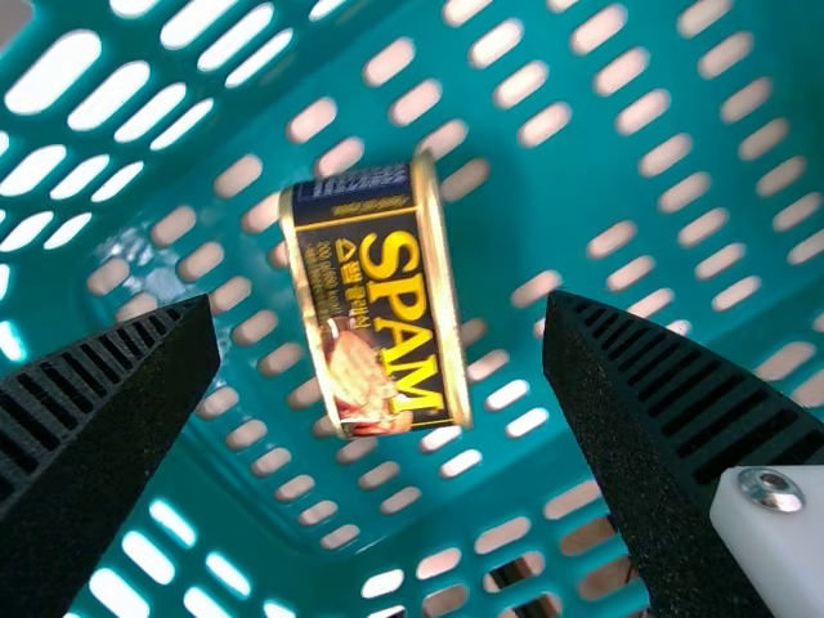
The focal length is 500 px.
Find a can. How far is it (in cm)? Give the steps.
Position in the image: (375, 301)
Opposite edges: (352, 170), (403, 432)
Apparent size = √((403 − 352)² + (432 − 170)²) = 267 px
Actual size ≈ 9.1 cm
Depth = focal length × actual size ÷ apparent size = 500 × 9.1 ÷ 267 = 17.0 cm
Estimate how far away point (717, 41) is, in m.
0.192
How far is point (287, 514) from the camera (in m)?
0.248
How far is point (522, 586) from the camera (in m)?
0.192
